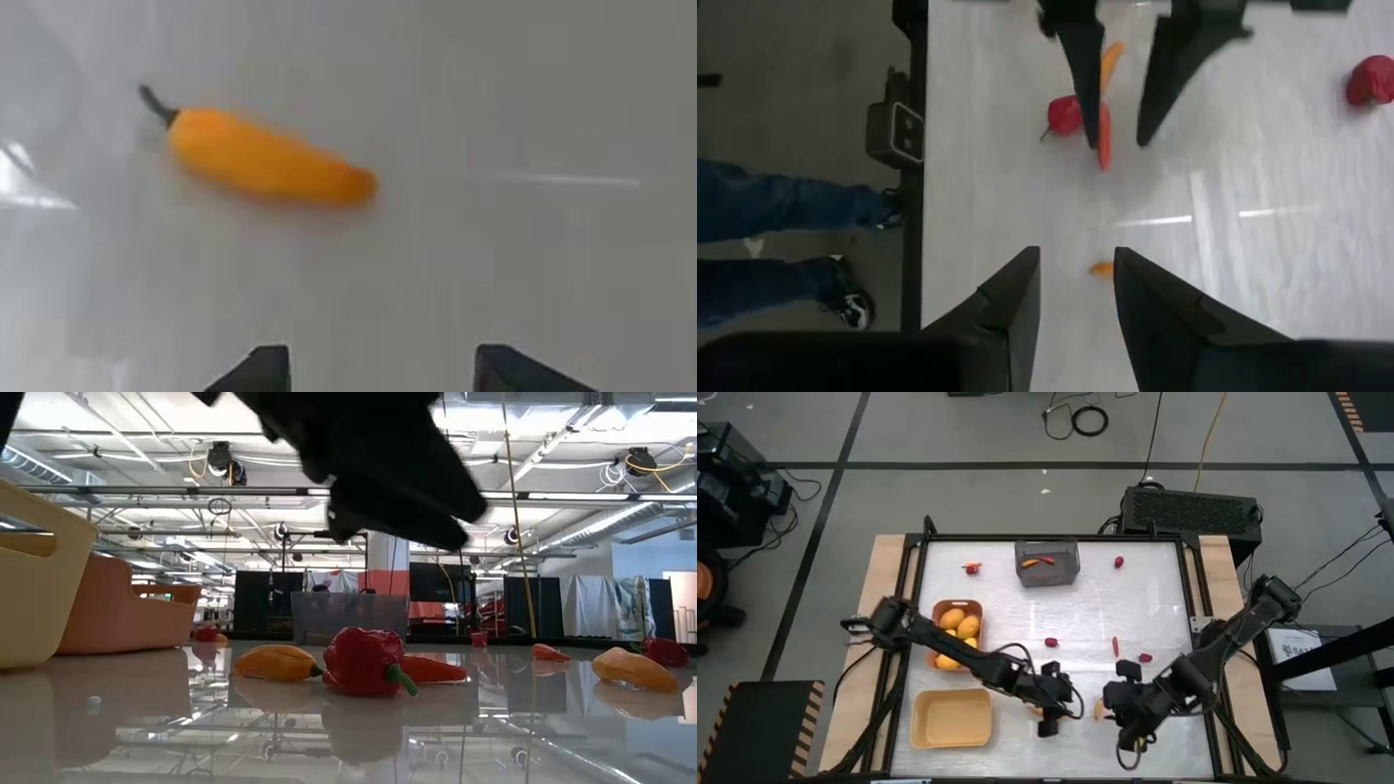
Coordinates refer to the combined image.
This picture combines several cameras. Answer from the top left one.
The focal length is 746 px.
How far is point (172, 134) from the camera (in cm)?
18.7
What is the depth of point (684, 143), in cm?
23.7
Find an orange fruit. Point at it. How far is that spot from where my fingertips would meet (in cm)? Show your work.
Where the fingertips would meet: at (384, 391), depth ≈ 11.0 cm
Orange fruit: at (266, 156), depth ≈ 18.8 cm
Ahead = object depth - fingertip depth = 18.8 - 11.0 = 7.8 cm
Right of the fingertips ≈ -2.2 cm
Down from the fingertips ≈ -4.5 cm
Distance = sqrt(ahead^2 + right^2 + down^2) = sqrt(7.8^2 + (-2.2)^2 + (-4.5)^2) = 9.3 cm
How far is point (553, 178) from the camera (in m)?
0.220
